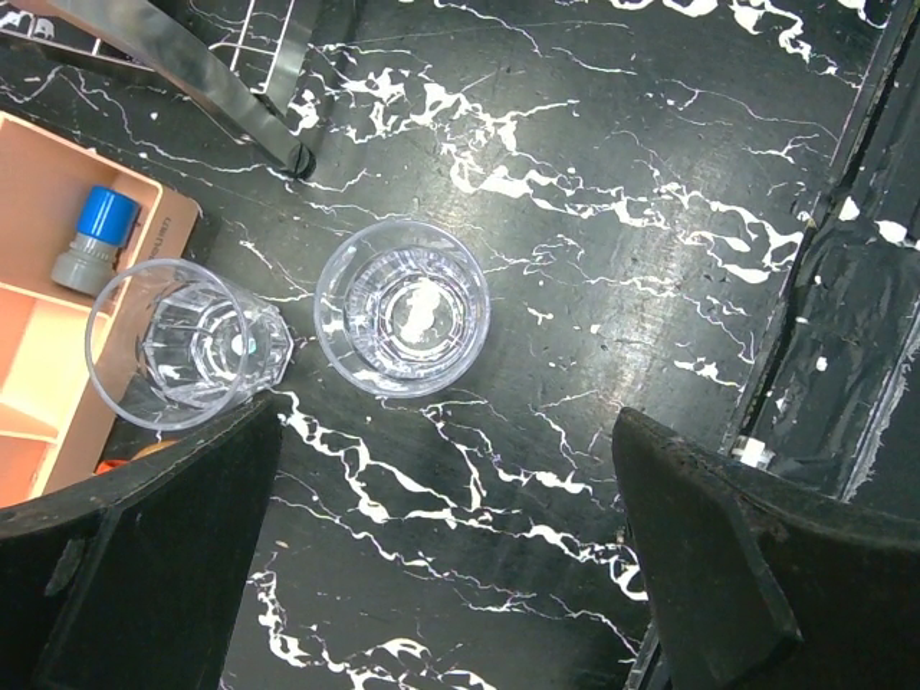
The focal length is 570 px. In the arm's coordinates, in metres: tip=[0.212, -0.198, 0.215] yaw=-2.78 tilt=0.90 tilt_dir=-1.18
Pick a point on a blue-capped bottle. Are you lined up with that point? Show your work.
Blue-capped bottle: pixel (84, 266)
Spot straight below the gripper: (461, 390)
Error right in the image ≈ -0.227 m
Error up in the image ≈ 0.073 m
Image right, in the arm's axes = (cos(yaw), sin(yaw)) = (cos(-2.78), sin(-2.78)) = (-0.935, -0.354)
Image up, in the arm's axes = (-sin(yaw), cos(yaw)) = (0.354, -0.935)
Move = error right × image right + error up × image up = -0.227 × (-0.935, -0.354) + 0.073 × (0.354, -0.935) = (0.238, 0.012) m
Goal = tip + move = (0.212, -0.198) + (0.238, 0.012) = (0.450, -0.186) m
Distance to move = √(0.238² + 0.012²) = 0.238 m
Lined up (within 0.02 m)? 0.238 ≥ 0.02, so no
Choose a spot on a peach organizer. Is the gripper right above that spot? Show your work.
Peach organizer: pixel (55, 420)
Spot straight below the gripper: (461, 390)
Error right in the image ≈ -0.248 m
Error up in the image ≈ -0.020 m
Image right, in the arm's axes = (cos(yaw), sin(yaw)) = (cos(-2.78), sin(-2.78)) = (-0.935, -0.354)
Image up, in the arm's axes = (-sin(yaw), cos(yaw)) = (0.354, -0.935)
Move = error right × image right + error up × image up = -0.248 × (-0.935, -0.354) + (-0.020) × (0.354, -0.935) = (0.225, 0.106) m
Goal = tip + move = (0.212, -0.198) + (0.225, 0.106) = (0.437, -0.092) m
Distance to move = √(0.225² + 0.106²) = 0.249 m
Lined up (within 0.02 m)? 0.249 ≥ 0.02, so no
